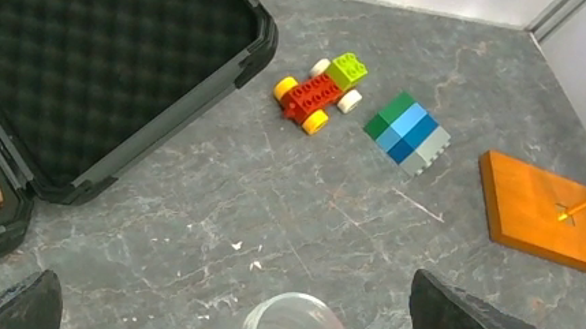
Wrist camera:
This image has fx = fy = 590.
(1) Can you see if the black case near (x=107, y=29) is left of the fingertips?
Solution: yes
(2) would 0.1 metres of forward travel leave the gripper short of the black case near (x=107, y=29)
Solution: yes
